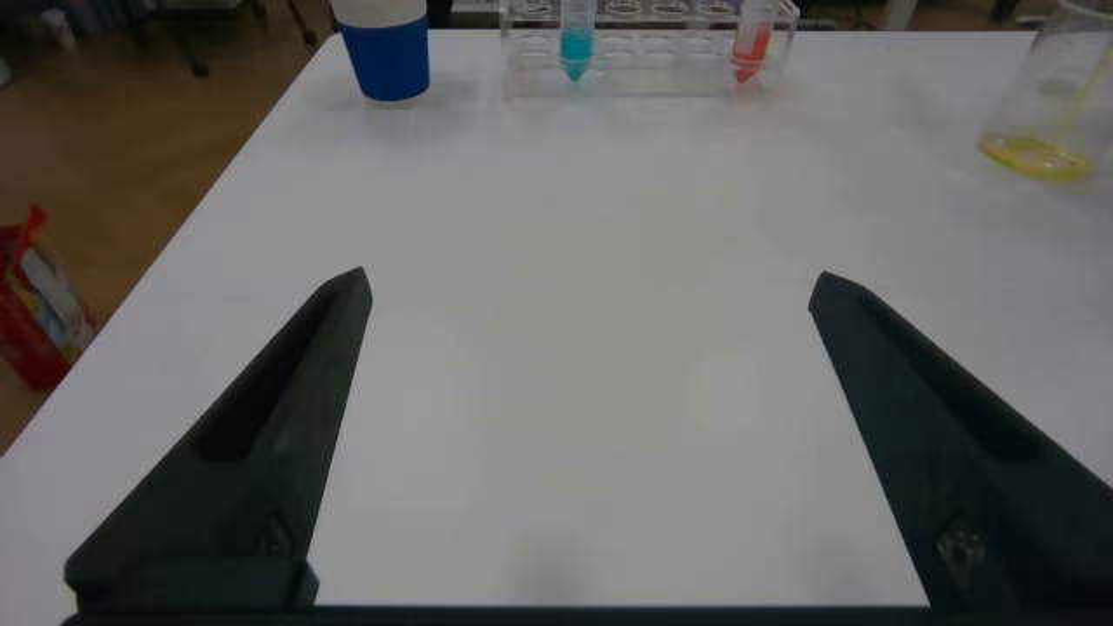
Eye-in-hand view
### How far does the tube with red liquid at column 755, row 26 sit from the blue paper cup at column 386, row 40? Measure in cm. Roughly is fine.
29 centimeters

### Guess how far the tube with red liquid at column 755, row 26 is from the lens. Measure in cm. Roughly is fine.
45 centimeters

